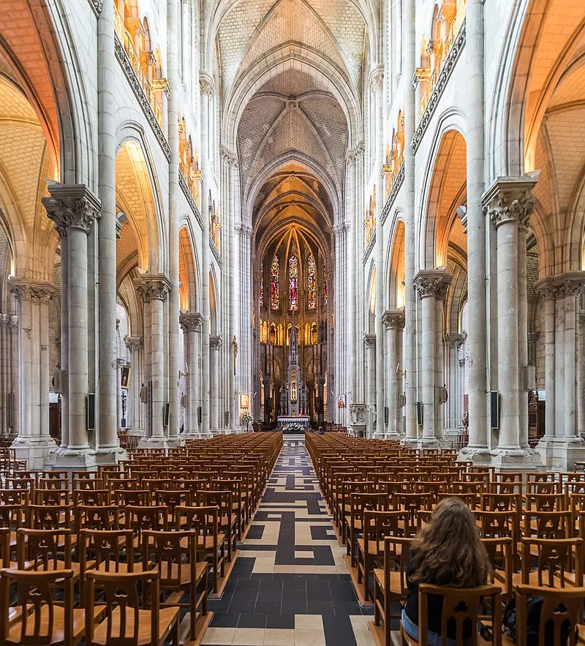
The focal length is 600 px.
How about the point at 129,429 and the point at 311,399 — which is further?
the point at 311,399

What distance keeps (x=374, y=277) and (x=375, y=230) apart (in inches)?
146

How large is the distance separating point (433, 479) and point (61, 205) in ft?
30.3

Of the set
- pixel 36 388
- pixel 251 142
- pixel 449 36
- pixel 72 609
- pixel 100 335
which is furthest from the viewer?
pixel 251 142

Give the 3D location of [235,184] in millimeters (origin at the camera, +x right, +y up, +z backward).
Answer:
(-4443, 10836, -46875)

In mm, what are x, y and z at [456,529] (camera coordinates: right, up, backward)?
(902, -1132, -3283)

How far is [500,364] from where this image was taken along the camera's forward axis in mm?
12320

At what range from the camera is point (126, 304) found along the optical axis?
38.2 m

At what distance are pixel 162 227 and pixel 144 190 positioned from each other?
165cm

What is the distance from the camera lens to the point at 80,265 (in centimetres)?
1274

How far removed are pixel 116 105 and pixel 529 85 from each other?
9.61m

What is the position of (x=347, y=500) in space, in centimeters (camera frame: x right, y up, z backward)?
(82, -263, -884)

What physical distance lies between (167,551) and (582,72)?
16437 mm

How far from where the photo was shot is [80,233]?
12.9 m

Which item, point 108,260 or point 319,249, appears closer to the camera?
point 108,260

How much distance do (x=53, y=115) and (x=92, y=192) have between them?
7.82ft

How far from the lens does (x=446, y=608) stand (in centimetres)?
318

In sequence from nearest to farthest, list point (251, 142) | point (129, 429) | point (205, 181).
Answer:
point (205, 181) < point (129, 429) < point (251, 142)

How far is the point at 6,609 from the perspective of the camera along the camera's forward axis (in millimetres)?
3500

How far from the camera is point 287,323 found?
71.4 meters

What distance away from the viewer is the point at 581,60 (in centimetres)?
1462

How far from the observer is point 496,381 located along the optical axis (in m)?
12.5

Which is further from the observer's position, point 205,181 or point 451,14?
point 205,181
